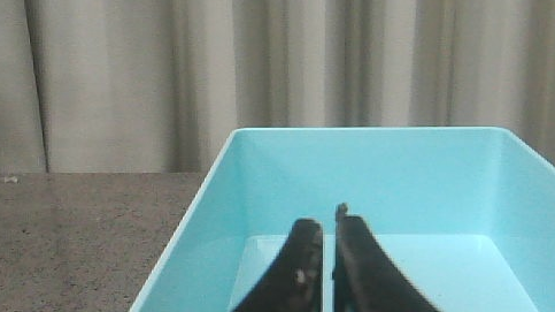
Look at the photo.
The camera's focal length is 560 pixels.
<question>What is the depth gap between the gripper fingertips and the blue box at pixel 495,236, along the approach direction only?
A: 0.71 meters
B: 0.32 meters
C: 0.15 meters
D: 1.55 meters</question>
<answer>B</answer>
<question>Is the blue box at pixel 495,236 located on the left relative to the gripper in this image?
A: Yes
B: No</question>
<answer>B</answer>
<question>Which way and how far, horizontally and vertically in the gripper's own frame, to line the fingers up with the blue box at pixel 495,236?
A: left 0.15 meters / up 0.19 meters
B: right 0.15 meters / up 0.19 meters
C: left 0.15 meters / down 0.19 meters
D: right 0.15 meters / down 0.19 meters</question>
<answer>D</answer>
